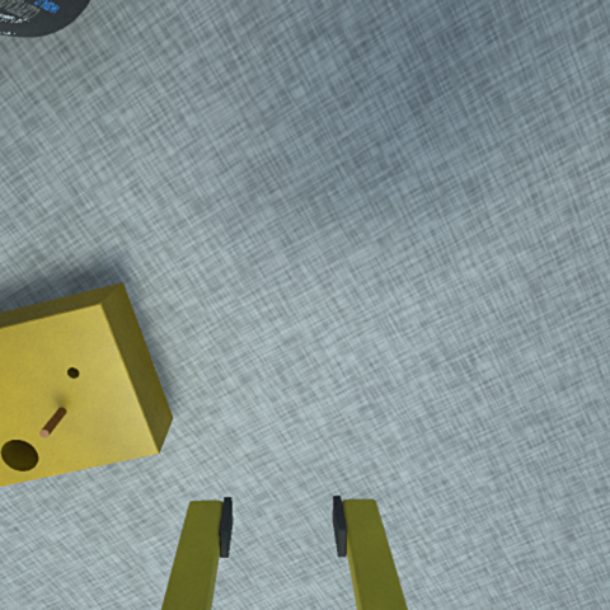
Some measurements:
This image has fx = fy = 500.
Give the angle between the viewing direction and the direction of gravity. approx. 19 degrees
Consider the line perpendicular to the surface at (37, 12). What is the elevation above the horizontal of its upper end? approx. 6 degrees
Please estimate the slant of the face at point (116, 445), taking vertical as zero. approx. 90 degrees
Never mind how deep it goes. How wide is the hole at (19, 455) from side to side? approx. 2 cm
